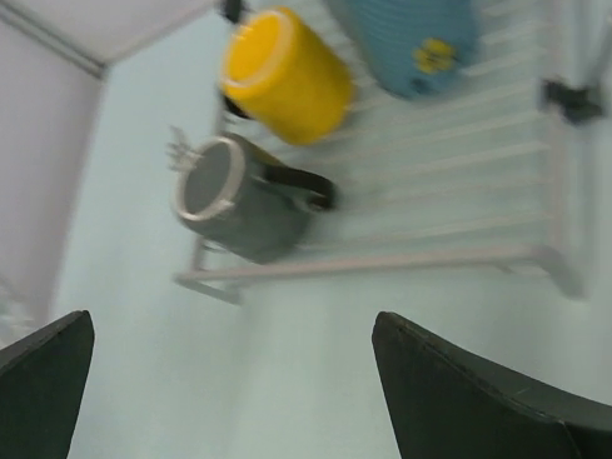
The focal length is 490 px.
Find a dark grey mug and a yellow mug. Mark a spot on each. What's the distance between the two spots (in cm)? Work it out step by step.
Dark grey mug: pixel (250, 203), depth ≈ 36.8 cm
Yellow mug: pixel (284, 76), depth ≈ 37.6 cm
Difference across the image ≈ 10.2 cm
Depth difference = 37.6 - 36.8 = 0.8 cm
Straight-line distance = sqrt(difference across the image^2 + depth difference^2) = sqrt(10.2^2 + 0.8^2) = 10.2 cm
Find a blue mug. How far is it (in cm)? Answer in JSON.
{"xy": [409, 18], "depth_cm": 31.6}
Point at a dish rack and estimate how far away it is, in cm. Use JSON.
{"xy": [451, 180], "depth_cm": 38.8}
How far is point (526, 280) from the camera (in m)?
0.333
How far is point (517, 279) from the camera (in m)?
0.336
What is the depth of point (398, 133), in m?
0.430
